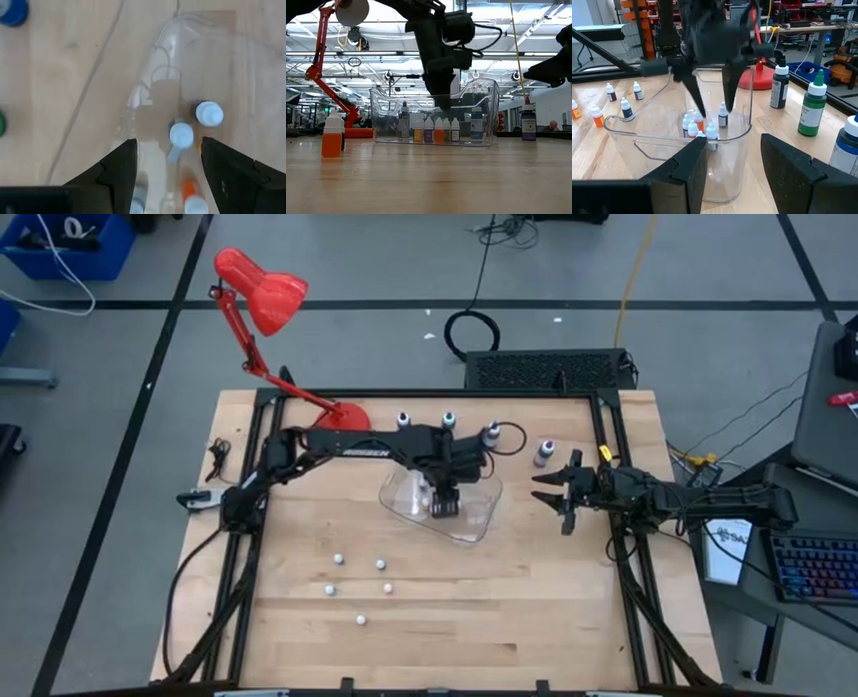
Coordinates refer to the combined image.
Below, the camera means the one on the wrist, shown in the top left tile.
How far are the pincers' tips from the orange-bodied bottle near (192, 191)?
7.4 centimeters
